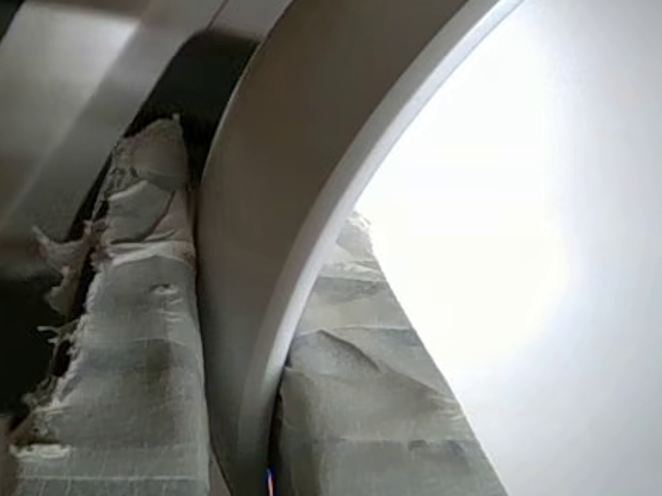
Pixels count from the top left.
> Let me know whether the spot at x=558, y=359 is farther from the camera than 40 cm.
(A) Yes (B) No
(B)
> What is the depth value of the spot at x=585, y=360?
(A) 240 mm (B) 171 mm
(B)
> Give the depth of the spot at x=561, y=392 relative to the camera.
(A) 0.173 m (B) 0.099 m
(A)
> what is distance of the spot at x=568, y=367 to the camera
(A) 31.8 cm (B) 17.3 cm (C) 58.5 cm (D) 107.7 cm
(B)
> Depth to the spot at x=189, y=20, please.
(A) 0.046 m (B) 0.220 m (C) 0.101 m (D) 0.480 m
(D)
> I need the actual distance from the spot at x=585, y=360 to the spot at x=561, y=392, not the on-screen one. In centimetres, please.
0.7 cm.
